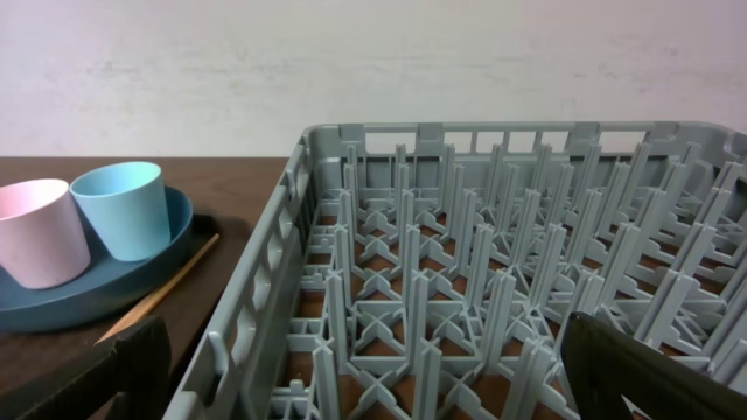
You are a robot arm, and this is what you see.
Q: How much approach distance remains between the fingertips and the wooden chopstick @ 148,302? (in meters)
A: approx. 0.193 meters
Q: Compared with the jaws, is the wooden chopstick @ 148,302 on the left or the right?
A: left
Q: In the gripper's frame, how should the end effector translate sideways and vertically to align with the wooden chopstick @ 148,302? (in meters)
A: 0.195 meters to the left, then 0.141 meters down
